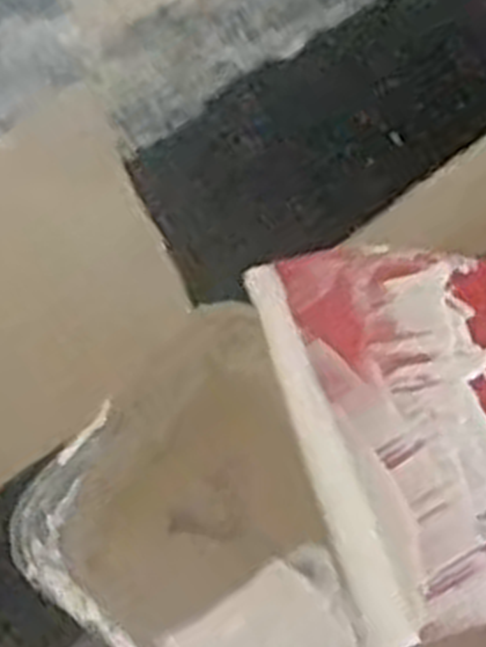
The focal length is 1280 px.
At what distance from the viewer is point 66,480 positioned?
43.5 cm

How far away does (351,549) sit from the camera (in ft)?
1.185

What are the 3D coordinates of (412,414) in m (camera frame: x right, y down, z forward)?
(0.051, 0.027, 0.379)

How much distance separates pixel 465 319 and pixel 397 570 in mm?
83

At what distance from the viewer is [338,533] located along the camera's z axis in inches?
14.29

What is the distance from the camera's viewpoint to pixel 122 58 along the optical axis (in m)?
0.655

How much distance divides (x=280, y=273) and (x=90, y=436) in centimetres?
9.1

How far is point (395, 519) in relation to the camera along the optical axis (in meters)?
0.366

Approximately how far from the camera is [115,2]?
622 millimetres

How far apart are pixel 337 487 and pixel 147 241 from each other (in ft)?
1.521

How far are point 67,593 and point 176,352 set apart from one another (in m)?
0.094

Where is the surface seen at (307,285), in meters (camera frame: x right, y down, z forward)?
(0.020, -0.012, 0.397)

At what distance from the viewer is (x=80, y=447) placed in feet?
1.429

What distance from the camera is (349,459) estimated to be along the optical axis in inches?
14.66

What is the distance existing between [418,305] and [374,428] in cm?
4.4

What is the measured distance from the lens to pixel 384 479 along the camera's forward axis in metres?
0.371

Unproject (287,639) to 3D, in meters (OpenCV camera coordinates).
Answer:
(0.016, 0.108, 0.439)
